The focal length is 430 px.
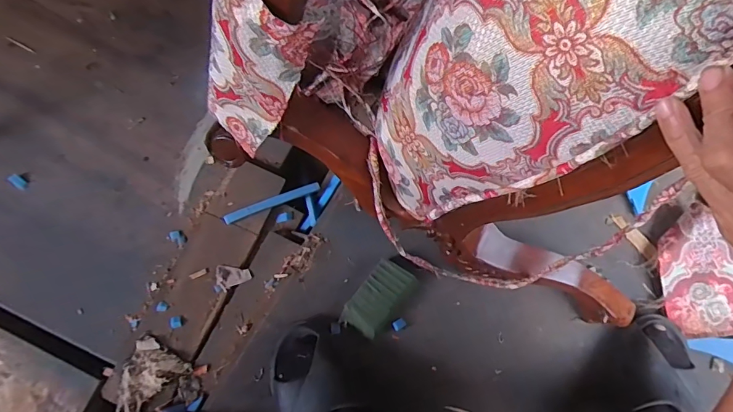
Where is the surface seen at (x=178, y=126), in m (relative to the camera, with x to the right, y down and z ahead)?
(-0.318, -0.136, 0.753)

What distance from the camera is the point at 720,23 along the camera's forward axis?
0.211m

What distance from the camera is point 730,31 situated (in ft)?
0.693

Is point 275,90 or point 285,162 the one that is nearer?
point 275,90

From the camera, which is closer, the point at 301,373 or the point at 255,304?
the point at 301,373

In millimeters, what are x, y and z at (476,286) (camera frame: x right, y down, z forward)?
(167, 121, 650)

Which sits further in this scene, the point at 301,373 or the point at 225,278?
the point at 225,278

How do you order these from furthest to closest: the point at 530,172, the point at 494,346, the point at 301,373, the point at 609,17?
the point at 494,346 > the point at 301,373 > the point at 530,172 > the point at 609,17

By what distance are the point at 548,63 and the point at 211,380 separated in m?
0.605

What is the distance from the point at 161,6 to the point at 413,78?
666 mm

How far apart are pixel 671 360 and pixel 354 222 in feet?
1.608

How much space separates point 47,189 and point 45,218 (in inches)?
2.73

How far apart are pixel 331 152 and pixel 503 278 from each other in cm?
30.9

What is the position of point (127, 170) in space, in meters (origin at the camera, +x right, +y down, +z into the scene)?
(-0.385, -0.057, 0.718)

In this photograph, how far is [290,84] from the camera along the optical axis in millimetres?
374

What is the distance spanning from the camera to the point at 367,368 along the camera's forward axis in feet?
2.021

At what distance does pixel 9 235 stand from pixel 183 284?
0.989 ft

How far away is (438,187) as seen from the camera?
17.82 inches

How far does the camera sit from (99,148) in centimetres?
73.0

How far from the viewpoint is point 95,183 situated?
70.2cm

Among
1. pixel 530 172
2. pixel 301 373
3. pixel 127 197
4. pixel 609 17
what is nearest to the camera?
pixel 609 17

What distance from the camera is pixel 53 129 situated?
0.738 m

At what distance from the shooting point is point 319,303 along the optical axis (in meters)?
0.628
